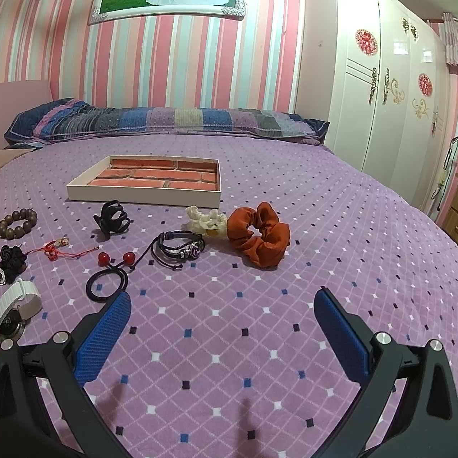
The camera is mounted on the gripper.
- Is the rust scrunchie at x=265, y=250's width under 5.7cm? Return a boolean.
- false
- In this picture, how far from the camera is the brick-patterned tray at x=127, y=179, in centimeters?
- about 51.8cm
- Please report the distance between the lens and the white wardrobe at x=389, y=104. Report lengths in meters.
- about 1.111m
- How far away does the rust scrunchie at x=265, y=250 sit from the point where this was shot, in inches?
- about 10.6in
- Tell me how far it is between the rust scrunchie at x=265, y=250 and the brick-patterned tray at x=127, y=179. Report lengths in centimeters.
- about 41.1cm
